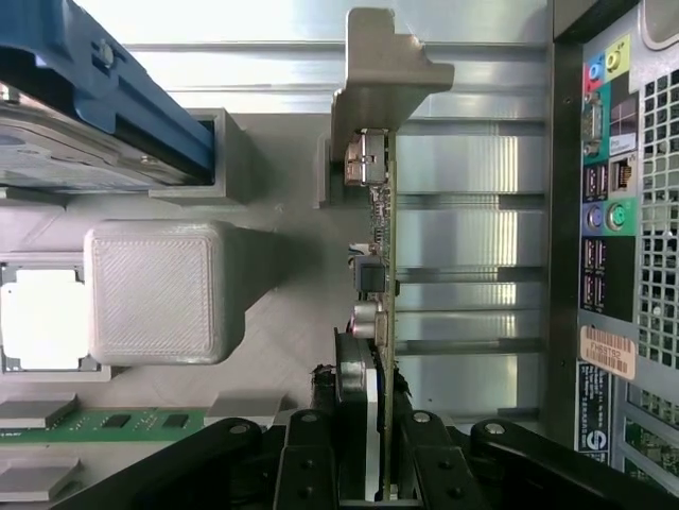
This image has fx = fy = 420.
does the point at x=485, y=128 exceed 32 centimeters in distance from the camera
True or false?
False
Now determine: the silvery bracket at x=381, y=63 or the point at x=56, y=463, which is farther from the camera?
The point at x=56, y=463
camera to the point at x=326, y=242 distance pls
About 22.0 centimeters
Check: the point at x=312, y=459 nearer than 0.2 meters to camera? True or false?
True
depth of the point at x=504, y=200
About 22.5 centimeters
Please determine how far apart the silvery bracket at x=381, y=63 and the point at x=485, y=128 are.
About 15.4 centimeters
